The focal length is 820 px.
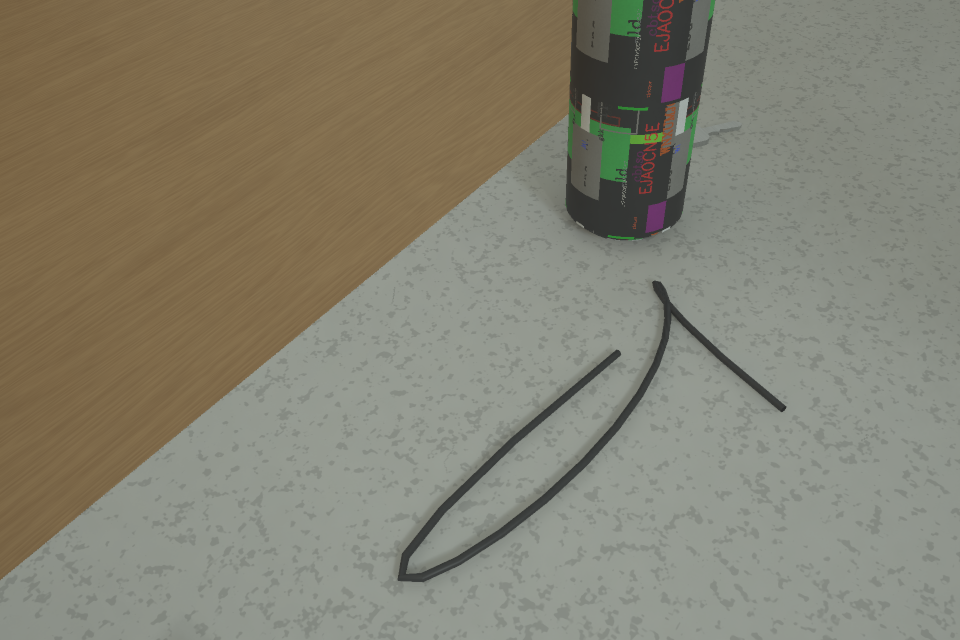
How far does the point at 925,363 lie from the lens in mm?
356

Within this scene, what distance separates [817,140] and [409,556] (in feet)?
1.160

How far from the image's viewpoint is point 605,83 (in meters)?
0.366

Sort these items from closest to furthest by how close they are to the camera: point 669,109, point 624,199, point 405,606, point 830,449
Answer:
point 405,606 → point 830,449 → point 669,109 → point 624,199

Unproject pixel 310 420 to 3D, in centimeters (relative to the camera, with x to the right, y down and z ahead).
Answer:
(-7.1, 4.2, 34.7)

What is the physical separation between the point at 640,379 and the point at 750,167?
18.2 cm

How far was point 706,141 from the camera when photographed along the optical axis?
489mm

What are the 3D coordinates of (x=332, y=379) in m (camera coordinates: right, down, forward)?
(-0.065, 0.026, 0.364)

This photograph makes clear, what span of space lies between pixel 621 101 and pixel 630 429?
5.73 inches

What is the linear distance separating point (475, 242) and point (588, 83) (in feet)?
0.336

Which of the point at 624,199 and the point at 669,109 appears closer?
the point at 669,109

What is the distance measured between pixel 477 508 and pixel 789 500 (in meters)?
0.117

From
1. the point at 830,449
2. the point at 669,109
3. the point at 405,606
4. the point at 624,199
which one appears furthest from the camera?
the point at 624,199

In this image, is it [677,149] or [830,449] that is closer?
[830,449]

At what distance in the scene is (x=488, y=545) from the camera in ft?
0.977

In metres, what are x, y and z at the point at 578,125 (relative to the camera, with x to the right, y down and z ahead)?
(0.047, -0.093, 0.393)

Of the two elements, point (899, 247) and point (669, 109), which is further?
point (899, 247)

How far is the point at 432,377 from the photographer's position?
1.188 feet

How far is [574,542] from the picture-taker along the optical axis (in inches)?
11.79

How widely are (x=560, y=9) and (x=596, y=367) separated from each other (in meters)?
2.624

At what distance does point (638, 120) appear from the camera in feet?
1.221

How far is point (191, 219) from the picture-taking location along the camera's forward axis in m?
1.959

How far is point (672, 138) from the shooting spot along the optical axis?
1.256 ft
